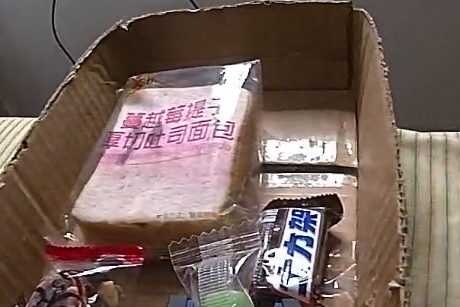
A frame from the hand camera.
In the image, should the bagged bread slice move up or down to reach the box @ [321, 50]?
up

The box @ [321, 50] is the target. Which way does the bagged bread slice have to move in the image to reach it, right or left?
right

Would the gripper, opening to 2 in, be too small for the bagged bread slice?
yes

